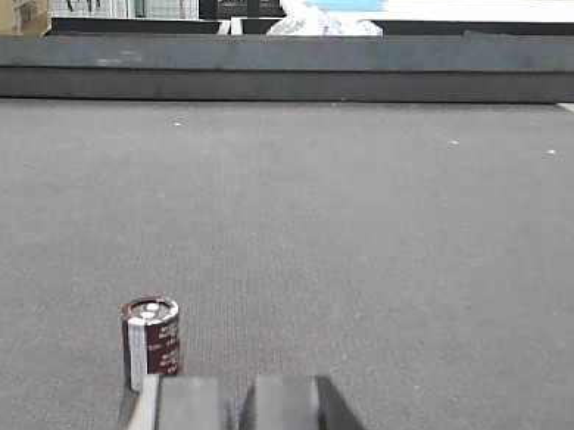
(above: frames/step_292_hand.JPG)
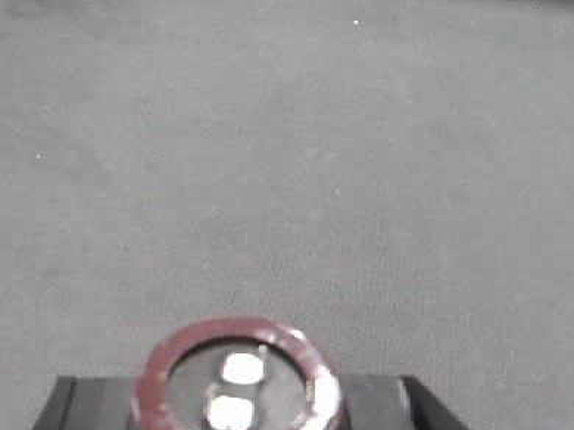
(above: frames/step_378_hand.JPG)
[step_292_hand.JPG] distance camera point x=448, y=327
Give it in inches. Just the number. 17
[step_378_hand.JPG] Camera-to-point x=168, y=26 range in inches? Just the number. 31
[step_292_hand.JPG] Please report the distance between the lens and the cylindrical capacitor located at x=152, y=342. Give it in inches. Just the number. 14
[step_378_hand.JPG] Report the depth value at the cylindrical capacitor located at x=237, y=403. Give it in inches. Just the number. 4
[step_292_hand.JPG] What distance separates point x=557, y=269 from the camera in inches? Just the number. 20
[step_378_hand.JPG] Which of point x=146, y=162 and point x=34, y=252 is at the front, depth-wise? point x=34, y=252
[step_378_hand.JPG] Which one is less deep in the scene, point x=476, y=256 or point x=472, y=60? point x=476, y=256
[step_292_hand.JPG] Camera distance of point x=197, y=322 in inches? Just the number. 17
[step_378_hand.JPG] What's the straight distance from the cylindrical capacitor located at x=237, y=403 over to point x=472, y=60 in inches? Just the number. 29
